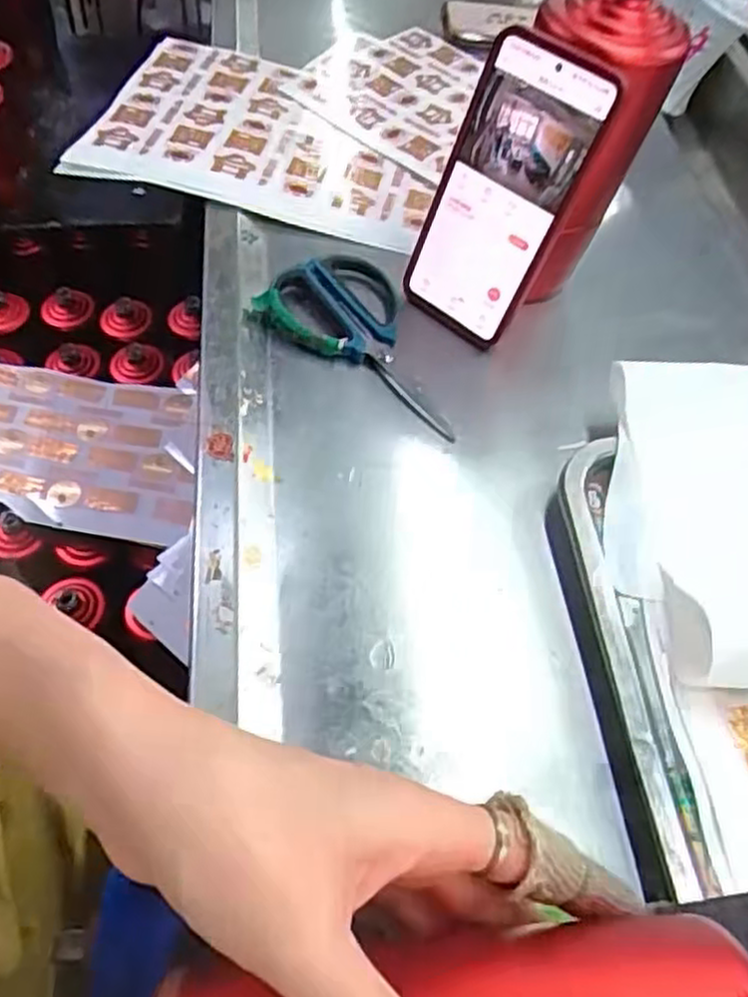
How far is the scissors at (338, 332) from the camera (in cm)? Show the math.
Opposite edges: (247, 308), (455, 437)
Real size across the line of sight ~ 16.0 cm
Size in pixels = sqrt((455 - 247)**2 + (437 - 308)**2) = 245 px
Focal length ~ 740 px
Distance from the camera = focal length * real size / size in pixels = 740 * 16.0 / 245 = 48.3 cm
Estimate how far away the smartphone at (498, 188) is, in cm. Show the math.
Opposite edges: (567, 47), (441, 323)
Real size across the line of sight ~ 18.4 cm
Size in pixels = sqrt((567 - 441)**2 + (323 - 47)**2) = 303 px
Distance from the camera = focal length * real size / size in pixels = 740 * 18.4 / 303 = 44.9 cm
